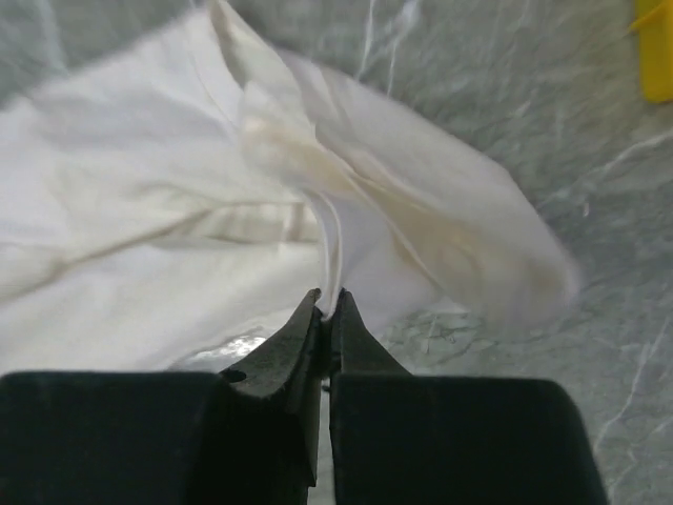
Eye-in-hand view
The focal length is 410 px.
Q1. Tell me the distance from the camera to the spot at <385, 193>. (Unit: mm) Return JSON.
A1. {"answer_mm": 268}

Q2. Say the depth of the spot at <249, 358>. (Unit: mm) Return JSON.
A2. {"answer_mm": 88}

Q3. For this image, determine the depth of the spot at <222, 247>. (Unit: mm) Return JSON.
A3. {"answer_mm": 290}

